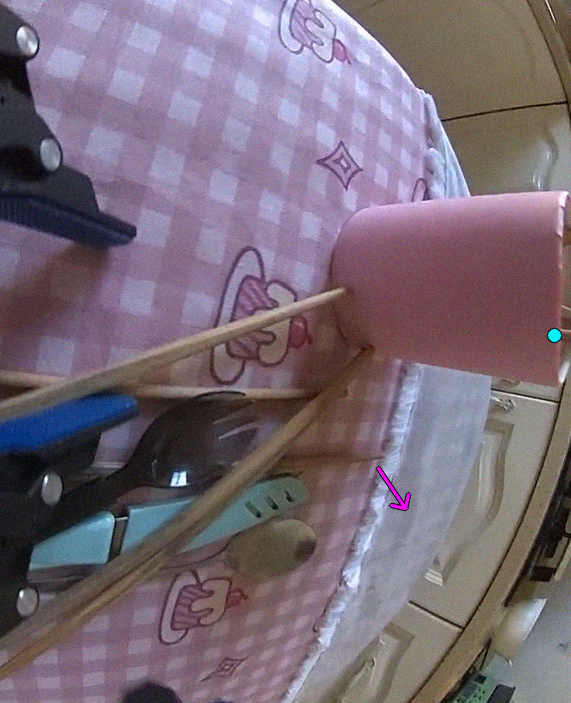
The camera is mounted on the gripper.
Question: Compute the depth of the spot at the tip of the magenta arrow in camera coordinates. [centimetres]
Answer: 28.3

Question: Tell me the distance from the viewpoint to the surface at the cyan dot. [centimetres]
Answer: 11.6

